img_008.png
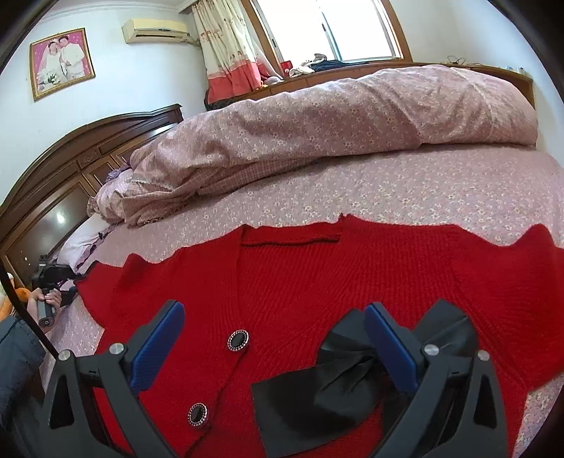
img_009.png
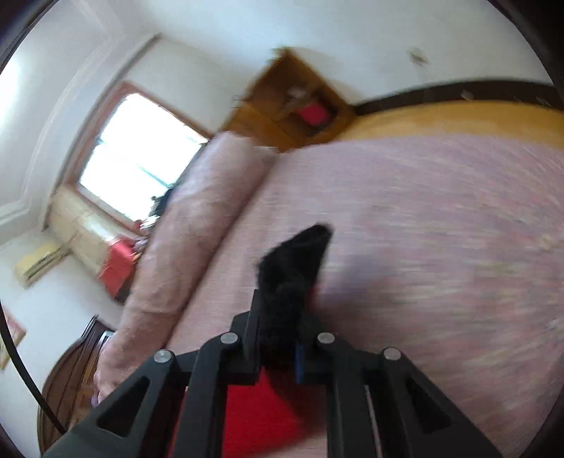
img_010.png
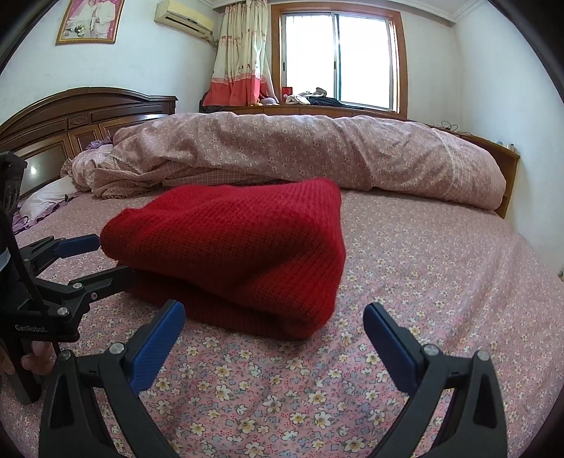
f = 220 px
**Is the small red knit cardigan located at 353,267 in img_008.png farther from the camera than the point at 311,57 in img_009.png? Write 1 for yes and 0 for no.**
0

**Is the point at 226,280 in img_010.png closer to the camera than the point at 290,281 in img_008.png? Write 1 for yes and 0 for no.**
1

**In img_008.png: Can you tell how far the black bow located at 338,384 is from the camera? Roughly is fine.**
About 107 mm.

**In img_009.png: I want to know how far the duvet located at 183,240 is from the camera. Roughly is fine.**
About 517 mm.

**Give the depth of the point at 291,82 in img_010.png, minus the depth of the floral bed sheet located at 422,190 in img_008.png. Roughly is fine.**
1875 mm.

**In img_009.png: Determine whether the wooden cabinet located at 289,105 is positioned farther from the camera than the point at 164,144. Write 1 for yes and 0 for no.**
0

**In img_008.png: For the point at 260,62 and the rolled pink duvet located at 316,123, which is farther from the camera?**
The point at 260,62.

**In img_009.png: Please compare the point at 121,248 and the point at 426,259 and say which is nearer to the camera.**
The point at 426,259.

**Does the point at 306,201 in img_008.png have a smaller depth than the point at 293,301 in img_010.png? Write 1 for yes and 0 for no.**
0

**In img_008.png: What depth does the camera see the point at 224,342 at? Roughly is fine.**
About 168 mm.

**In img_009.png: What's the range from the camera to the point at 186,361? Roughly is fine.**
About 68 mm.

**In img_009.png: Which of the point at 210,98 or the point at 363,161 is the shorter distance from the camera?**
The point at 363,161.

